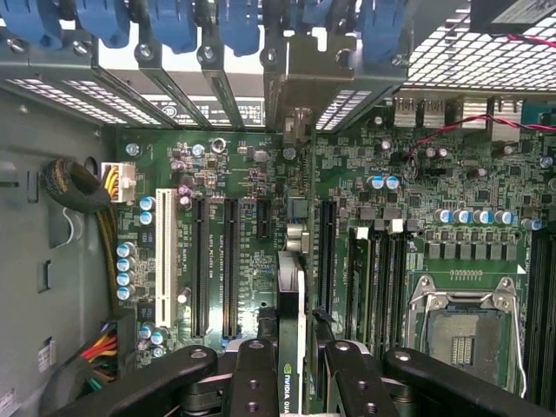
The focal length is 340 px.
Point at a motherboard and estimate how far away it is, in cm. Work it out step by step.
Pixel: (406, 236)
Endpoints: (118, 266), (529, 263)
Size in pixels = sqrt((529 - 118)^2 + (266 - 263)^2) = 411 px
Physical size: about 27.0 cm
Distance from the camera = focal length * physical size / size in pixels = 340 * 27.0 / 411 = 22.3 cm
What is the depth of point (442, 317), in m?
0.23
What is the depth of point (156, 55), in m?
0.11
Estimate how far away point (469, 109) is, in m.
0.19
